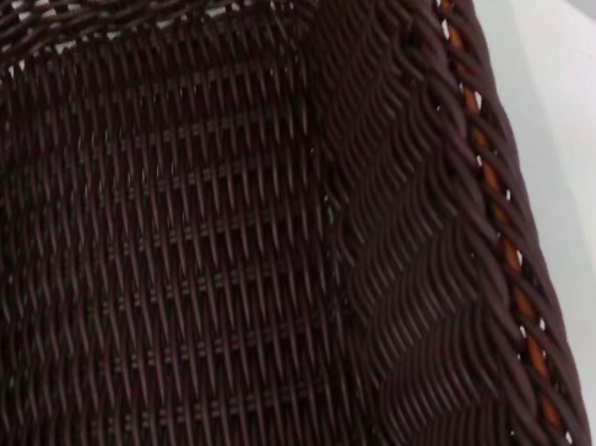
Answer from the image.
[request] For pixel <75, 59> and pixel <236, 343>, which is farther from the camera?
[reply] Pixel <75, 59> is further.
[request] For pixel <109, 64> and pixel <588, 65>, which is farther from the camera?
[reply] Pixel <109, 64> is further.
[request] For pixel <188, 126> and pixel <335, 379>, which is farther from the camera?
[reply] Pixel <188, 126> is further.
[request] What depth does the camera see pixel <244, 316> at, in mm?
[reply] Maybe 317 mm.
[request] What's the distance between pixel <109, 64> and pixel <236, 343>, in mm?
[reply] Best guess: 159 mm.
